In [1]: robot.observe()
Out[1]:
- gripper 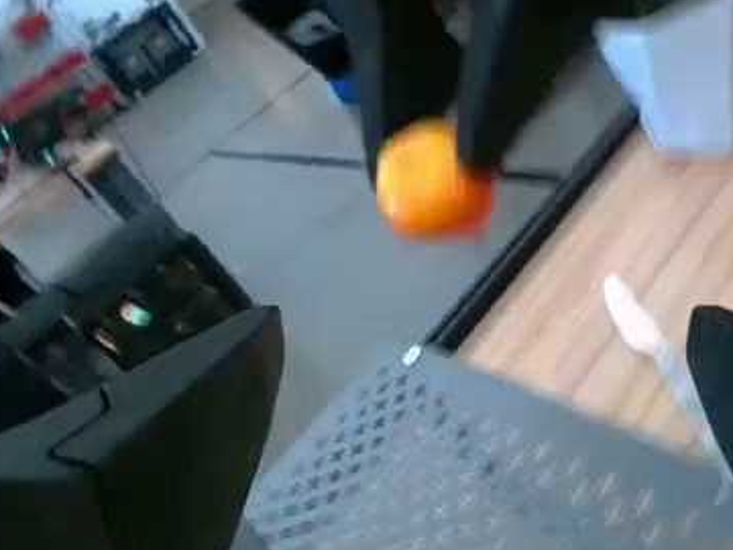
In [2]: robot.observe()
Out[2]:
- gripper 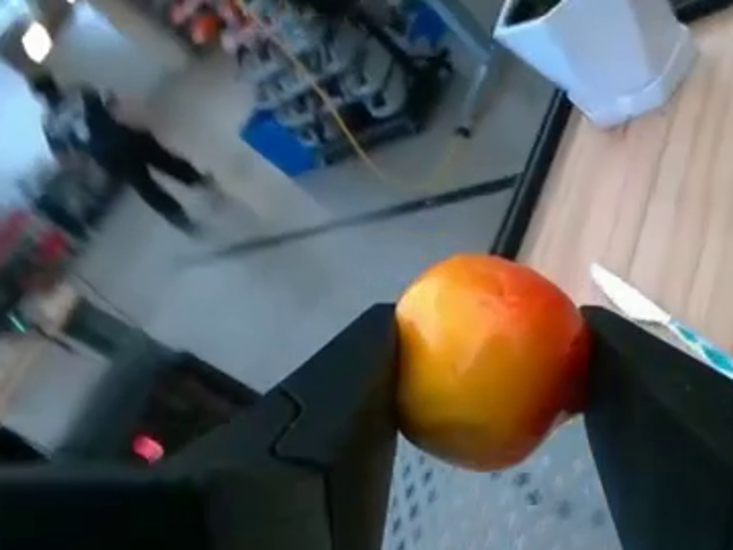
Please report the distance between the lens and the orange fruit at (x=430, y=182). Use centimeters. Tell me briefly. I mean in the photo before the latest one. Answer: Depth: 16.3 cm.
